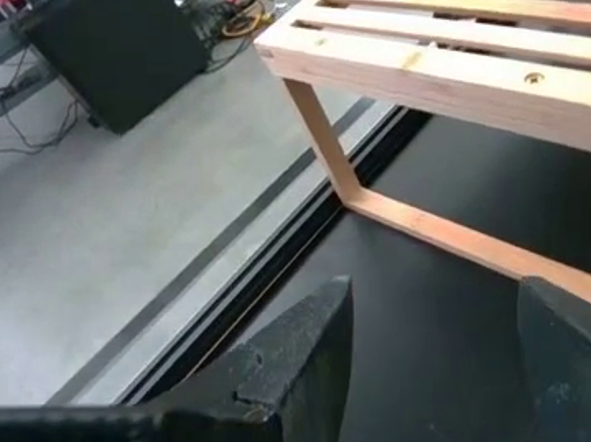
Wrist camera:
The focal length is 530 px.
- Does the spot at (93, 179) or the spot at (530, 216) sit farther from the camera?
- The spot at (93, 179).
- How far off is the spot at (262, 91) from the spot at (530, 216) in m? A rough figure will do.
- 2.2 meters.
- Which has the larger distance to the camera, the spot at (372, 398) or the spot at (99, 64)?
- The spot at (99, 64).
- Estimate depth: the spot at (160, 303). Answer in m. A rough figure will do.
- 1.8 meters.
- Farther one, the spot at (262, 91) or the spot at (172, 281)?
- The spot at (262, 91).
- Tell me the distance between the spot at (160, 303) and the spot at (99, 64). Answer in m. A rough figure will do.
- 1.3 meters.
